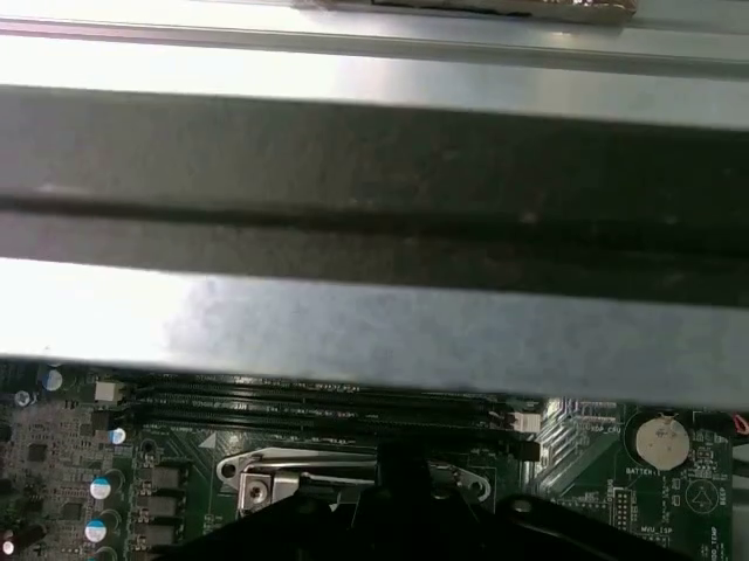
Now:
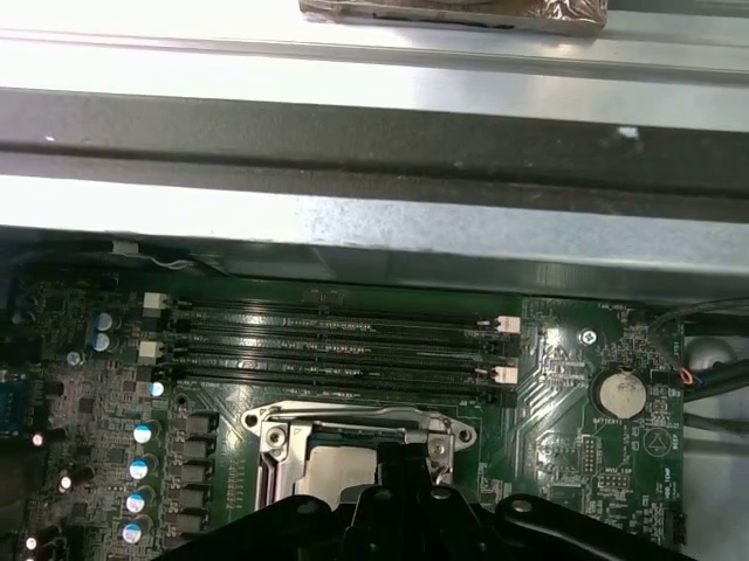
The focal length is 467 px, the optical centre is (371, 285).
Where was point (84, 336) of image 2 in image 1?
[36, 372]
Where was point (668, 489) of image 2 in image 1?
[715, 552]
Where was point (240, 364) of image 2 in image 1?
[216, 405]
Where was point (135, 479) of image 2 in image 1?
[92, 541]
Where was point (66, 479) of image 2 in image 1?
[8, 544]
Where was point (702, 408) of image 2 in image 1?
out of view
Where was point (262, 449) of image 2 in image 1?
[241, 506]
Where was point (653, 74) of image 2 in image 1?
[689, 67]
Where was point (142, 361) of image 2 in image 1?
[99, 405]
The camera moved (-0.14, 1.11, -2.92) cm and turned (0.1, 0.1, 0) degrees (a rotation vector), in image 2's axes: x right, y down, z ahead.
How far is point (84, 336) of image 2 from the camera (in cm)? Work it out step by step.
Match in image 1: (36, 372)
Lens distortion: small
Without the rotation = (36, 372) rotated by (-0.1, -0.1, 0) degrees = (35, 373)
Shift in x = 35 - 84 = -49 px
Pixels from centre = 35 - 371 = -336 px
Depth = (focal length * move right - pixels from centre * move ahead) / shift = (467 * (-0.14) - (-336) * (-2.92)) / (-49) = (-65.38 - 981.12) / (-49) = -1046.5 / (-49) = 21.4 cm
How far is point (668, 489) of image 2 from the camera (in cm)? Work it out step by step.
Match in image 1: (715, 552)
Lens distortion: small
Without the rotation = (715, 552) rotated by (-0.1, -0.1, 0) degrees = (714, 553)
Shift in y = 553 - 489 = 64 px
Pixels from centre = 553 - 285 = 268 px
Depth = (focal length * move down - pixels from centre * move ahead) / shift = (467 * 1.11 - 268 * (-2.92)) / 64 = (518.37 - (-782.56)) / 64 = 1300.93 / 64 = 20.3 cm
